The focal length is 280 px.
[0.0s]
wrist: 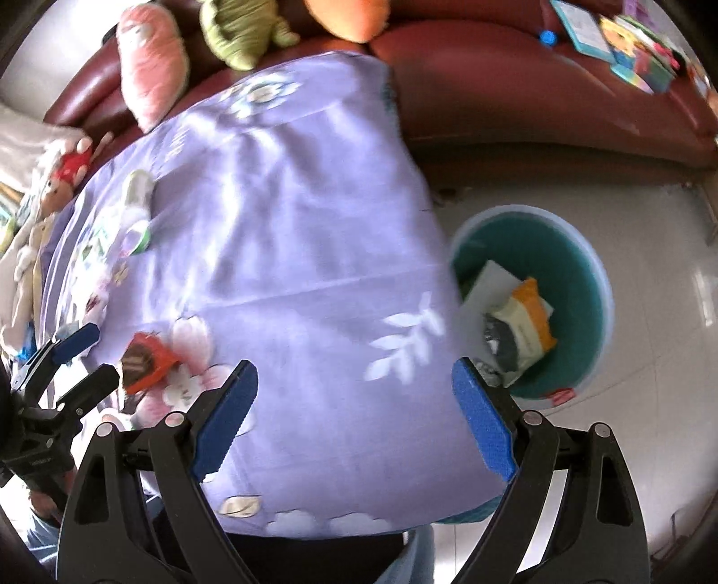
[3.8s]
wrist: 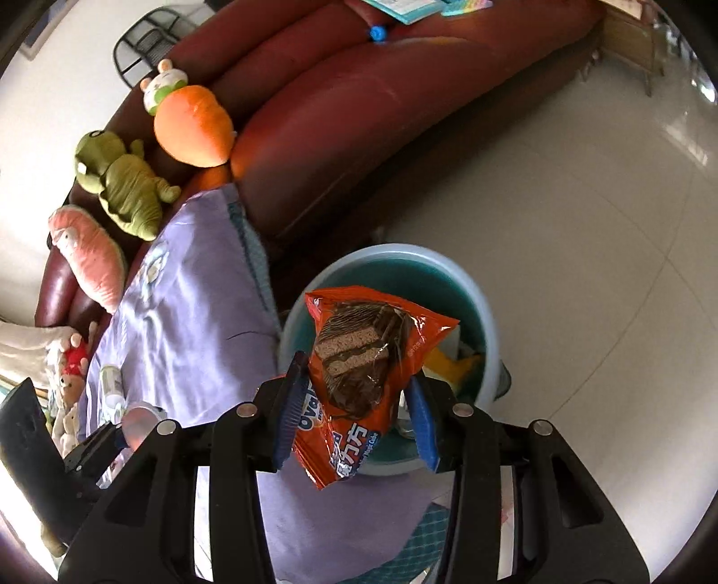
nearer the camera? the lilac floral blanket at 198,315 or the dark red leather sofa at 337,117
The lilac floral blanket.
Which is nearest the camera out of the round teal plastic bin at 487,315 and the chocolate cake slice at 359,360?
The chocolate cake slice.
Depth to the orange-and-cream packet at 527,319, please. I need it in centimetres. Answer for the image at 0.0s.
30.4 centimetres.
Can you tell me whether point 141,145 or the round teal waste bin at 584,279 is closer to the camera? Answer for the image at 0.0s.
The round teal waste bin at 584,279.
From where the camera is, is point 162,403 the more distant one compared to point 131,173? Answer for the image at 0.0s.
No.
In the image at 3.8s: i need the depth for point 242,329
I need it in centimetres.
28.9 centimetres.
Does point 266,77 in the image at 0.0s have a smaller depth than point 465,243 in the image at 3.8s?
Yes.
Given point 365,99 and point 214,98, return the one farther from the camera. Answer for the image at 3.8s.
Point 214,98.
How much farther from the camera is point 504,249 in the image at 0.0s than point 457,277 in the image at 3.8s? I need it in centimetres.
9.8 centimetres.
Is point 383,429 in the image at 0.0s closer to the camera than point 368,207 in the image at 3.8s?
Yes.
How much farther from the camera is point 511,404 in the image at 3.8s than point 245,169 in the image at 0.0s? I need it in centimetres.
22.4 centimetres.
